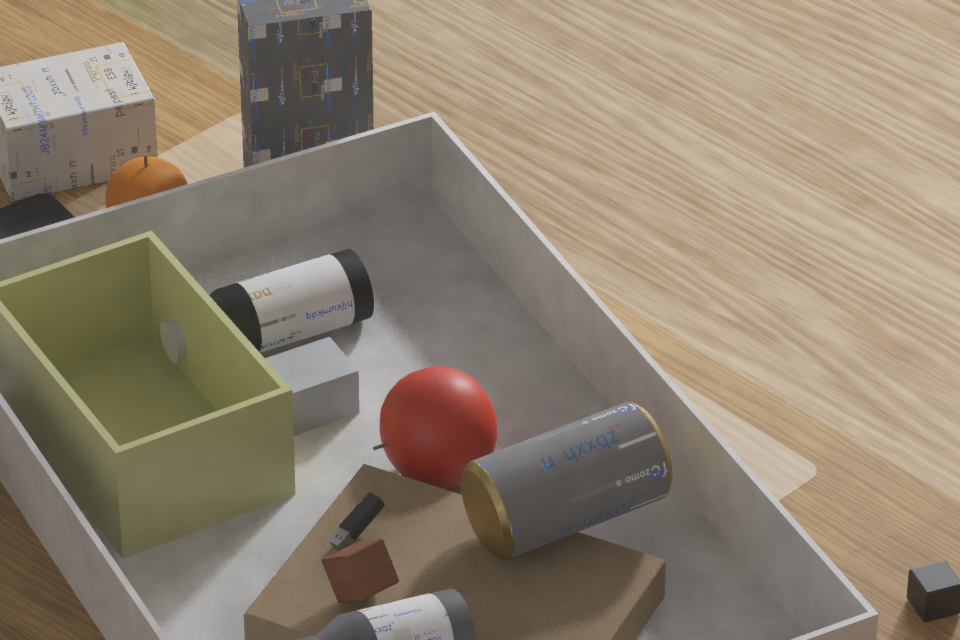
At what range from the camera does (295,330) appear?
9.474 feet

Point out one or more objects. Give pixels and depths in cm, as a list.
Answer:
- cube (934,591): 267.9 cm
- block (318,383): 282.1 cm

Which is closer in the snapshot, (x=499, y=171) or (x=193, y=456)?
(x=193, y=456)

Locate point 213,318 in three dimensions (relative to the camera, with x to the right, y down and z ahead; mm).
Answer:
(-176, -1, 2802)

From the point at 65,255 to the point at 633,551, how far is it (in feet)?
1.59

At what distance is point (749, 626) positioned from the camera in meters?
2.69

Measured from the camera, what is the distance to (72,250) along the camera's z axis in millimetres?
2917

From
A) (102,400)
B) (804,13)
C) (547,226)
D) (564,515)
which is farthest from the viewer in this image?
(804,13)

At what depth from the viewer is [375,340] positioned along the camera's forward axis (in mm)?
2917

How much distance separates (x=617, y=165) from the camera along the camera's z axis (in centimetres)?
468.2

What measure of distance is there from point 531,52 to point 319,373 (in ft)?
6.77

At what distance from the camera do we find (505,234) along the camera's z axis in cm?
294.3

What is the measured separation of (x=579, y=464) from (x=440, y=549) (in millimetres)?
108

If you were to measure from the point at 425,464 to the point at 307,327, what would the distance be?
0.617ft

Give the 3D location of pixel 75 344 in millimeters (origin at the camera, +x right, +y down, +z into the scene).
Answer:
(-275, 17, 2881)

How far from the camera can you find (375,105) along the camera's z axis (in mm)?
4772

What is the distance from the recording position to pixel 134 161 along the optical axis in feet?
9.82

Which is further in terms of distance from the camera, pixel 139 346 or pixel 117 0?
pixel 117 0
